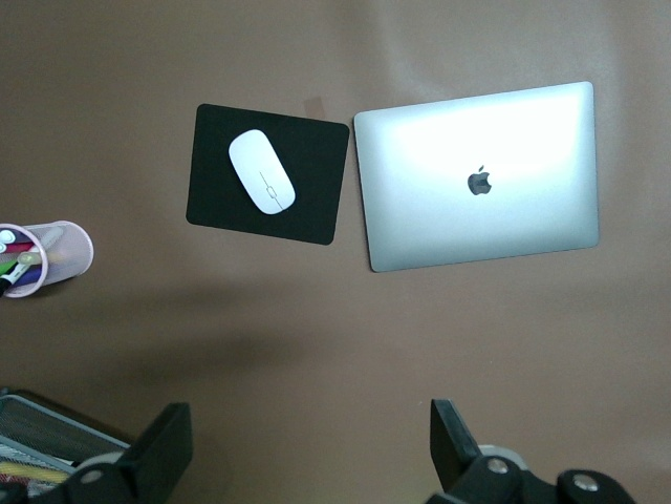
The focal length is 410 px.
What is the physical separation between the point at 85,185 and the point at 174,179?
12.9 centimetres

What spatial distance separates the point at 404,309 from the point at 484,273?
12.0 cm

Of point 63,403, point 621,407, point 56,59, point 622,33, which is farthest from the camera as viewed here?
point 63,403

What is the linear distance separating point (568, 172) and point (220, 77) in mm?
470

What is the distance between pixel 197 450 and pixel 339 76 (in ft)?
1.904

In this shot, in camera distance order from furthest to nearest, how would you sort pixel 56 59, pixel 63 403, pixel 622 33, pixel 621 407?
1. pixel 63 403
2. pixel 621 407
3. pixel 56 59
4. pixel 622 33

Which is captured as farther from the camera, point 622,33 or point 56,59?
point 56,59

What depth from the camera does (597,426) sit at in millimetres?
578

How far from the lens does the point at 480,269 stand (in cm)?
55.2

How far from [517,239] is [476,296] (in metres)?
0.093

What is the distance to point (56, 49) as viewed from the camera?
536mm

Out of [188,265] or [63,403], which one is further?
[63,403]

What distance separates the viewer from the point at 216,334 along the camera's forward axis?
0.586 m

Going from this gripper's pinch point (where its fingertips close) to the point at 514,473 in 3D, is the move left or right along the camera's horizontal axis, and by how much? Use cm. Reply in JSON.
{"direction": "right", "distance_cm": 5.4}

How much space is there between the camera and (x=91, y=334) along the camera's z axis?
0.597 meters

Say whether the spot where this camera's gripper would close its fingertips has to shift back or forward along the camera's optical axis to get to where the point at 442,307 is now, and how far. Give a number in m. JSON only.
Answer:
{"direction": "forward", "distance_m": 0.399}

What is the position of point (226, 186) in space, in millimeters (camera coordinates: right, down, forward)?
(-152, -95, 552)

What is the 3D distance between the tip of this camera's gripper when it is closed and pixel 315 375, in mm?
439

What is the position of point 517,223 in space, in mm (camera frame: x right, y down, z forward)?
(236, -44, 535)

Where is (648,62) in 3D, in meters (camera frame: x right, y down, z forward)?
(0.385, -0.241, 0.502)

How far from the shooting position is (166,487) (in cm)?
12.7

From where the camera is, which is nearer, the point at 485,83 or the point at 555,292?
the point at 485,83

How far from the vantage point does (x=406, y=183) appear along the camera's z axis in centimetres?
53.4

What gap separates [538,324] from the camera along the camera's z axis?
56.0cm

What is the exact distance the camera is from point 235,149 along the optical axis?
0.526 meters

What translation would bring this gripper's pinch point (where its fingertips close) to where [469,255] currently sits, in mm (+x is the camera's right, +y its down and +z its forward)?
(186, -63, 382)

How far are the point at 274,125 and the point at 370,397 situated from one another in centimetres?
40.3
